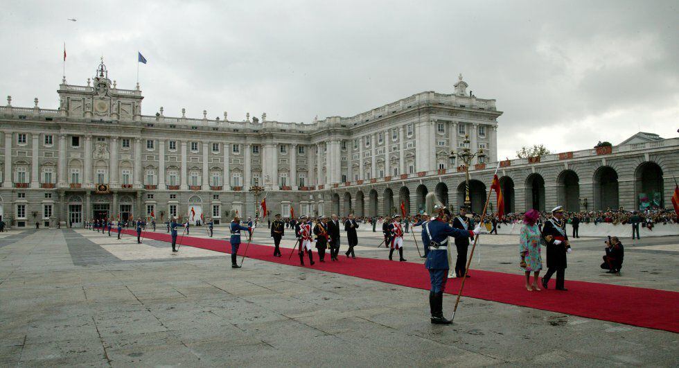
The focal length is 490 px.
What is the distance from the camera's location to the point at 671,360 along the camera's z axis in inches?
229

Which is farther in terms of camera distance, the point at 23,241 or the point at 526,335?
the point at 23,241

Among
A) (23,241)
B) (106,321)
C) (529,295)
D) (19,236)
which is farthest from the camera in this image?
(19,236)

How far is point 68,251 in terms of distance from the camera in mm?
24078

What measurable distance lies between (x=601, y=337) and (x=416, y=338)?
8.46 ft

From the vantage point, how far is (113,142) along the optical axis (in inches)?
2970

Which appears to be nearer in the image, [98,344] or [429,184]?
[98,344]

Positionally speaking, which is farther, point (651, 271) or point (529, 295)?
point (651, 271)

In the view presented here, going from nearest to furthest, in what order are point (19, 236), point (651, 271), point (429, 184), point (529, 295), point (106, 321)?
point (106, 321)
point (529, 295)
point (651, 271)
point (19, 236)
point (429, 184)

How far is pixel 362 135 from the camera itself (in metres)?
76.5

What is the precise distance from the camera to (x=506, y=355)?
623 cm

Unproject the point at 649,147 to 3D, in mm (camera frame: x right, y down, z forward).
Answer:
(24903, -2894, 39406)

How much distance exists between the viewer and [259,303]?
9.96 meters

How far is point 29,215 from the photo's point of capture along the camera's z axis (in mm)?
69750

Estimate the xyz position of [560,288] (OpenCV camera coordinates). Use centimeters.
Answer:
(490, 232, 1089)

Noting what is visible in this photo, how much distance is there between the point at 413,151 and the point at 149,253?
47.5m

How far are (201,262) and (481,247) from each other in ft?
44.8

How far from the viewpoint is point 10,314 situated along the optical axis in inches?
348

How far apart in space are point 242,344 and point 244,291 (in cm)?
476

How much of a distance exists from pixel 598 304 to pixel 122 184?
251 ft

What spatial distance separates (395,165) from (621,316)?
202ft

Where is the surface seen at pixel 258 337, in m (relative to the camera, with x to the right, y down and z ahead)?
(-1.20, 2.26, 7.25)

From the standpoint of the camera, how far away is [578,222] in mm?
32688
